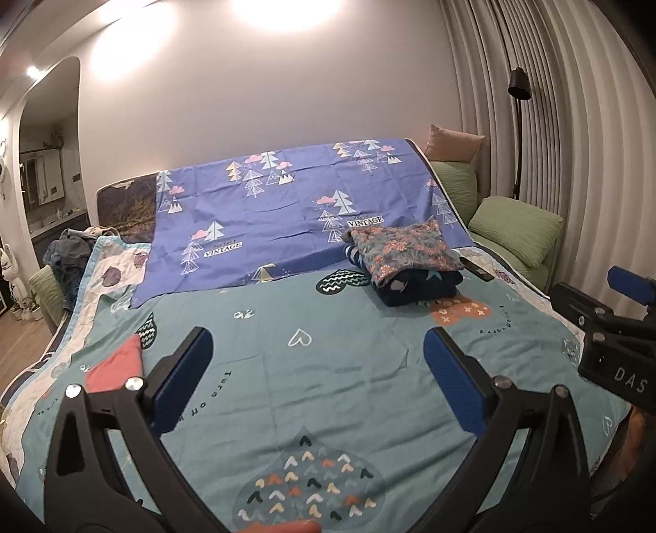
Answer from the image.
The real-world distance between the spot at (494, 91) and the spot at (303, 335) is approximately 165.3 centimetres.
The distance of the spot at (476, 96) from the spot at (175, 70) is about 190.3 centimetres.
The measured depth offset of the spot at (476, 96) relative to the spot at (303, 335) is 70.2 centimetres.
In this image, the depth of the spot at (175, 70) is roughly 102.7 centimetres.
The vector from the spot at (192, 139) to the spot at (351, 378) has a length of 145.3 centimetres.
